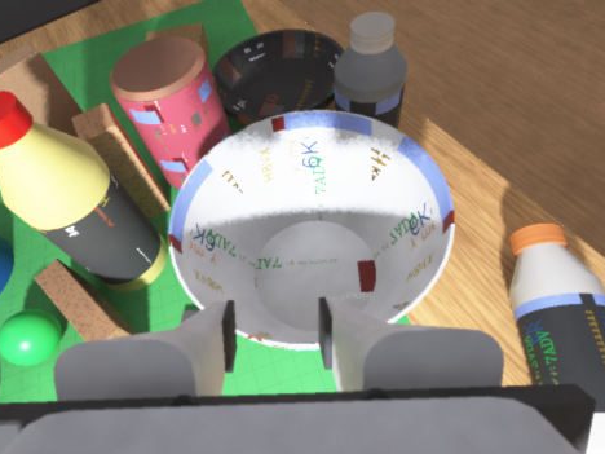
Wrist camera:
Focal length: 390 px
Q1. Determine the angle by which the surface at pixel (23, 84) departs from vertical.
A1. ~0 degrees

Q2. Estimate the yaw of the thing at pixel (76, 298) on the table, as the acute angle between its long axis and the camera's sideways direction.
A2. ~40 degrees

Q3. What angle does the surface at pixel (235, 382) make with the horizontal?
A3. ~0 degrees

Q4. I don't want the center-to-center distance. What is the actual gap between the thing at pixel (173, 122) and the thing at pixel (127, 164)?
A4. ~0.3 inches

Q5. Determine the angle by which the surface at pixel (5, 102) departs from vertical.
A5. ~90 degrees

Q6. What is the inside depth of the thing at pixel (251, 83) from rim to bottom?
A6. ~1.3 inches

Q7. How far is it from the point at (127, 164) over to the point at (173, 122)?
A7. ~1.9 inches

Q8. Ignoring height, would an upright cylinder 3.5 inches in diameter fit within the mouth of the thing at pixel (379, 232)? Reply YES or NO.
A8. YES

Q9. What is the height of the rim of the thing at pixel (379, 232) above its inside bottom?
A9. ~3.3 inches

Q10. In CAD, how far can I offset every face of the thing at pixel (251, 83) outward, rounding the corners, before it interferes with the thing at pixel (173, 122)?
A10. ~0.2 inches

